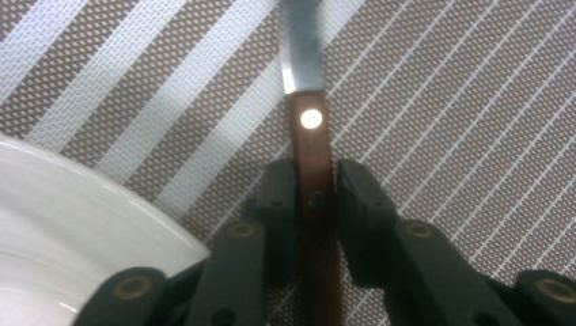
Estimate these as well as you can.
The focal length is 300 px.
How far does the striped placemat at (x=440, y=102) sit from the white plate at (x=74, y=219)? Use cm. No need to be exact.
13

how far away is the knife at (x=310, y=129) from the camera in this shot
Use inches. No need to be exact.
3

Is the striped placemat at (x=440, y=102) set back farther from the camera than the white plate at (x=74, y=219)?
Yes

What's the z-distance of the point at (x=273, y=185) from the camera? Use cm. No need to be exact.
8

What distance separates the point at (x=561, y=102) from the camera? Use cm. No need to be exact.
13

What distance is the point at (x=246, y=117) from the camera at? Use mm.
111

